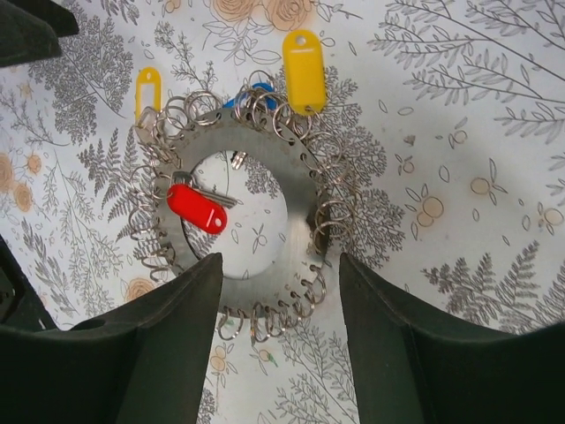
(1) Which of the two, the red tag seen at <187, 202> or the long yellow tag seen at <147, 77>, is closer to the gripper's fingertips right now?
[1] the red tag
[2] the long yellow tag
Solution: [1] the red tag
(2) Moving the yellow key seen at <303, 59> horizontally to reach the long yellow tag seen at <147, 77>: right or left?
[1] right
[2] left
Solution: [2] left
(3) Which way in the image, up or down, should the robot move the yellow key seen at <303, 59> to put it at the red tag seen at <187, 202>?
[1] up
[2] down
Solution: [2] down
